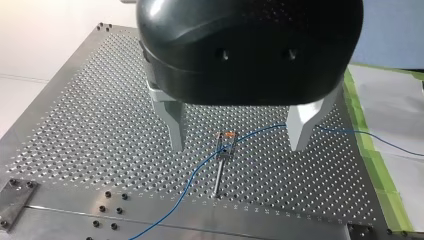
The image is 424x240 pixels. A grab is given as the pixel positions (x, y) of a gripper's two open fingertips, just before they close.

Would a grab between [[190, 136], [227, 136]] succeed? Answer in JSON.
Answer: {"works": false, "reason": "misses"}

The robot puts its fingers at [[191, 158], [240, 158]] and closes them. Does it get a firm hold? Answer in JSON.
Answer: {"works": false, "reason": "misses"}

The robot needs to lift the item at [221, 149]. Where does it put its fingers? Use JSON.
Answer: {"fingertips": [[207, 149], [242, 145]]}

